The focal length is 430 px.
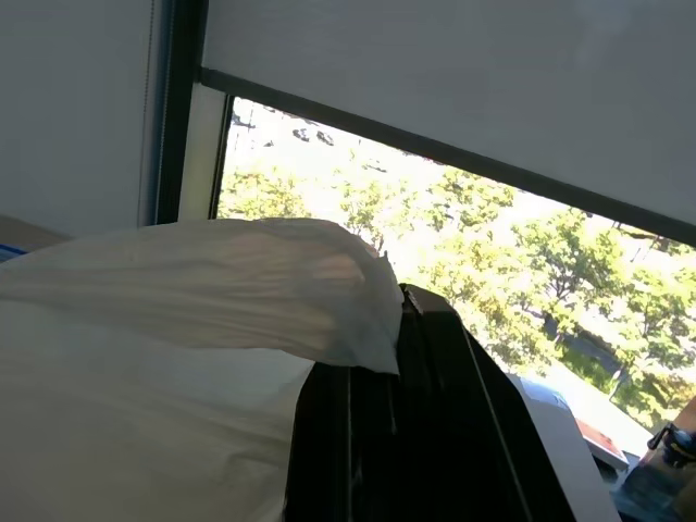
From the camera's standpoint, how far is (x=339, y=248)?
0.09m

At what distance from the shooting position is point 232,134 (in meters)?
0.88

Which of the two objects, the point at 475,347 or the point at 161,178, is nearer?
the point at 475,347

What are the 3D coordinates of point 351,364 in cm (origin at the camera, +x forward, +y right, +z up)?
(7.0, 0.2, -1.7)

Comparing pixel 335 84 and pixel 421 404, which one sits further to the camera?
pixel 335 84

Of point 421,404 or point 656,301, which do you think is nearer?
point 421,404

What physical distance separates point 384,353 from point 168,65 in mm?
823

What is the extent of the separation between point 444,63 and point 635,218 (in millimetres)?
378

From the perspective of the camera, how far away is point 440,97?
0.66 m

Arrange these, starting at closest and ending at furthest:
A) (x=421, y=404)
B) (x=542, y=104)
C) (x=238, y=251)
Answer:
(x=421, y=404) < (x=238, y=251) < (x=542, y=104)

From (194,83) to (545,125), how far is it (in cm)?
60.0

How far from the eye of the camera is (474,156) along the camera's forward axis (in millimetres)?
678

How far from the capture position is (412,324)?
0.243 feet

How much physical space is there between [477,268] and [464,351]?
0.95 meters

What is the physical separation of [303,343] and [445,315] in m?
0.03

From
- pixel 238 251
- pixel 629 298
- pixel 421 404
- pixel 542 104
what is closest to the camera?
pixel 421 404

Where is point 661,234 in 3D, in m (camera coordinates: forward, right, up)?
(0.653, 0.495, 0.038)

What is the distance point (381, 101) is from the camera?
2.281ft

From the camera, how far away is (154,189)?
2.817ft

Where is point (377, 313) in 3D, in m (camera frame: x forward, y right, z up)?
(0.076, 0.006, -0.010)

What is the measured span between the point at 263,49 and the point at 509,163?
449mm

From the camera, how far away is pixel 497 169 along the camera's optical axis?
26.63 inches

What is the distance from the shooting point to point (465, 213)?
937 mm
